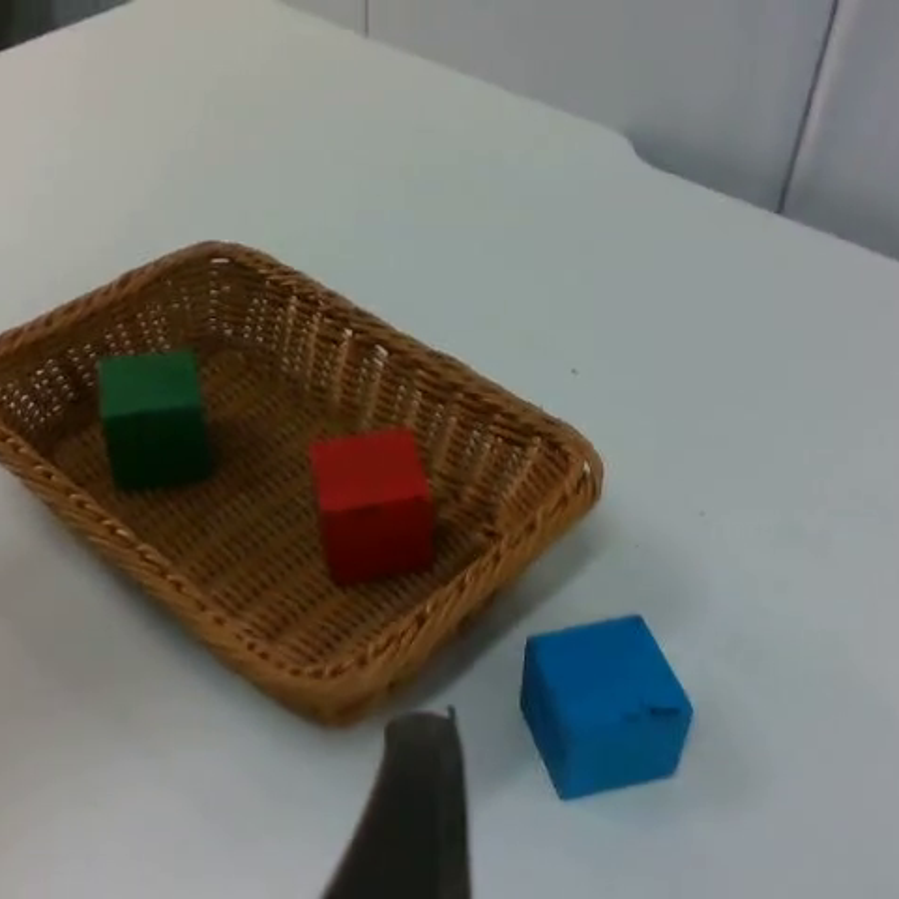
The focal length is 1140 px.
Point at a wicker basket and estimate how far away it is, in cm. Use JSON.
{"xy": [302, 366], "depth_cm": 63.0}
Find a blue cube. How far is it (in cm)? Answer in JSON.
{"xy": [605, 707], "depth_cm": 43.3}
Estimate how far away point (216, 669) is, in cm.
51.2
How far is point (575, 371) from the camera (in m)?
0.662
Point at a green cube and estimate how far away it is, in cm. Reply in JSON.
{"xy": [152, 403], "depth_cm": 55.5}
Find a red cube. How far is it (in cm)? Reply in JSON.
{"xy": [368, 476], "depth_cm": 51.1}
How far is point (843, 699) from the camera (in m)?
0.493
